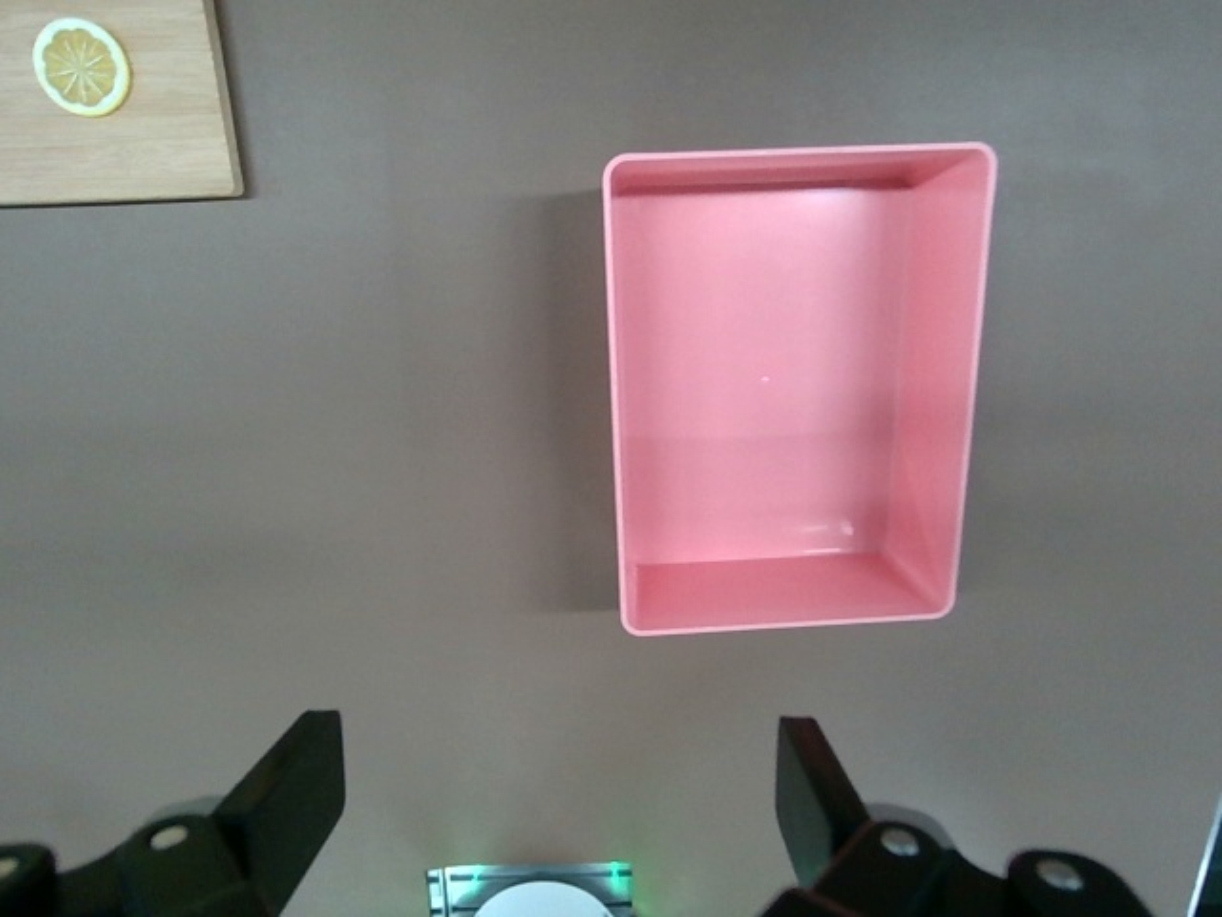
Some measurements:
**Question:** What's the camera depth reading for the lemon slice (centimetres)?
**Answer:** 48.8

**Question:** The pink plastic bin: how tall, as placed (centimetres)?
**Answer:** 8.9

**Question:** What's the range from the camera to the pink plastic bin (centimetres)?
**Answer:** 57.3

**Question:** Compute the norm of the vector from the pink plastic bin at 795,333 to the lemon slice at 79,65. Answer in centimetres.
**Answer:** 53.0

